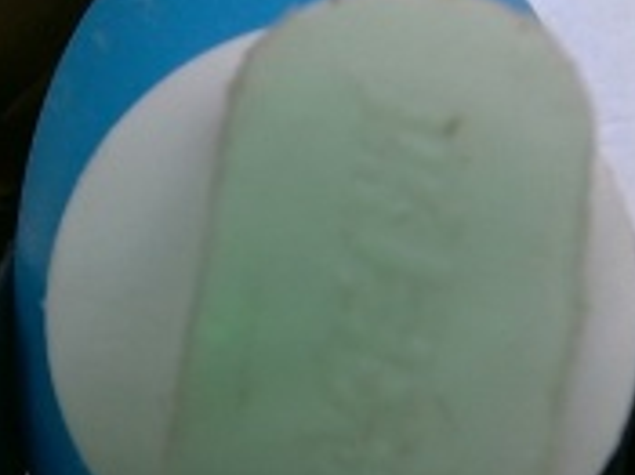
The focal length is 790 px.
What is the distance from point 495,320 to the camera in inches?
2.51

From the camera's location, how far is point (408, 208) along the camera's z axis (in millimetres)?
61

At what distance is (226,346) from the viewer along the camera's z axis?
2.42 inches

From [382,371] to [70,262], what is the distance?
0.090 ft

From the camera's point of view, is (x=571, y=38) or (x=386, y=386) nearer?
(x=386, y=386)

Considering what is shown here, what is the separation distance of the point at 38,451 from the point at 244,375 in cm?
3.8

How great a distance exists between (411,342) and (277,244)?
0.043ft

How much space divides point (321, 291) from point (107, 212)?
1.9 centimetres

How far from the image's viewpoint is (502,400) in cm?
6.5

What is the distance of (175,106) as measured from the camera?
63 millimetres

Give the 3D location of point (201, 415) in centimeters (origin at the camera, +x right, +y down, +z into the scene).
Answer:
(-0.9, 1.4, 6.3)

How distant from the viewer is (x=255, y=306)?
61 mm

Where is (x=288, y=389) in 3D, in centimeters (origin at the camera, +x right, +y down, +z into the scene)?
(-0.2, 1.2, 6.3)

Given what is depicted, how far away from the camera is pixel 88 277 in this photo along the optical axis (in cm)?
6.5

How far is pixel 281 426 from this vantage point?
0.063 meters

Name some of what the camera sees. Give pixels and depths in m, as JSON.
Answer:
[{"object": "cap", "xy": [368, 299], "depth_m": 0.062}]

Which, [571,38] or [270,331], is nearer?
[270,331]
